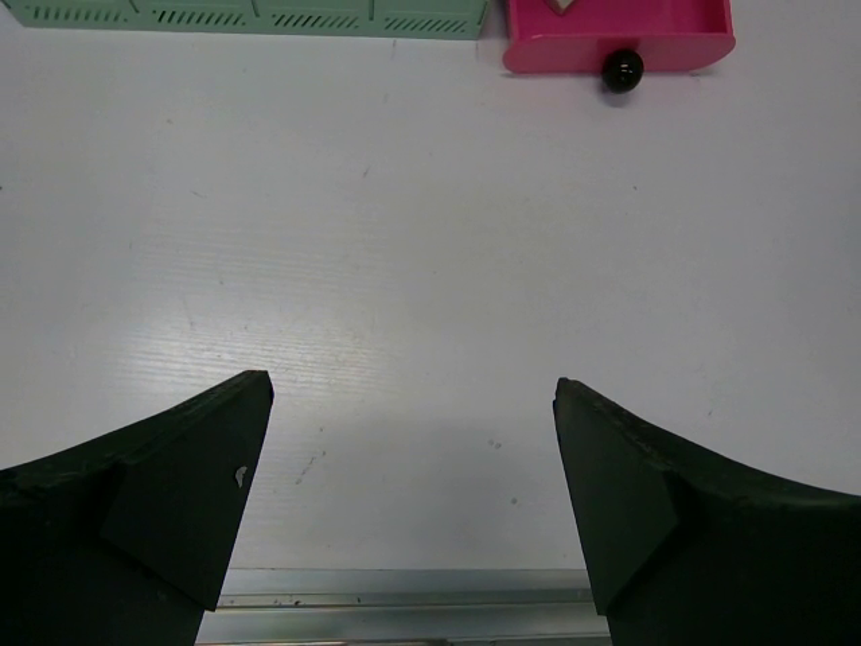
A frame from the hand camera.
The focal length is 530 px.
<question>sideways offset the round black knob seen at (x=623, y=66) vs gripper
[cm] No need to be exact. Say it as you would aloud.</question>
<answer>Right by fourteen centimetres</answer>
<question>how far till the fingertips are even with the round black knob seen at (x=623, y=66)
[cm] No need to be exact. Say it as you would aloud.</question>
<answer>Thirty-one centimetres</answer>
